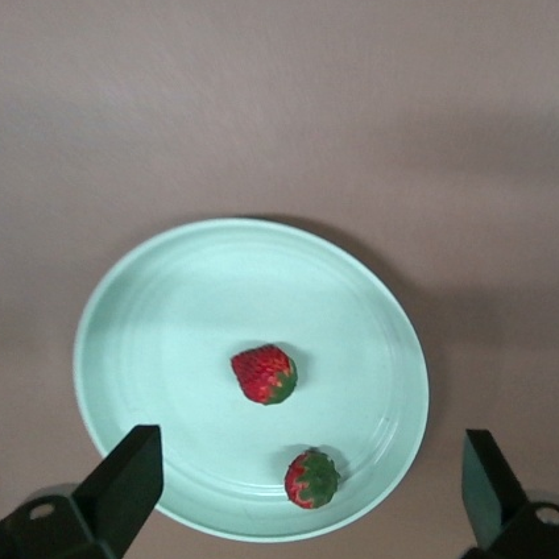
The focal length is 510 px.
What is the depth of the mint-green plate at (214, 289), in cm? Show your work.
Actual span: about 19.7 cm
Edge pixels: (127, 255), (378, 501)
Span in pixels = sqrt((378 - 127)^2 + (501 - 255)^2) = 351 px
Distance from the camera = focal length * actual span / span in pixels = 510 * 19.7 / 351 = 28.6 cm
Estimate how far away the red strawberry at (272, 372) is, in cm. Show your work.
Actual span: about 3.1 cm
Edge pixels: (240, 386), (293, 363)
Span in pixels = sqrt((293 - 240)^2 + (386 - 363)^2) = 58 px
Distance from the camera = focal length * actual span / span in pixels = 510 * 3.1 / 58 = 27.3 cm
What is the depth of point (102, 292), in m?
0.27
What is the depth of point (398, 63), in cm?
25.6
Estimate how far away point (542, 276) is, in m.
0.28
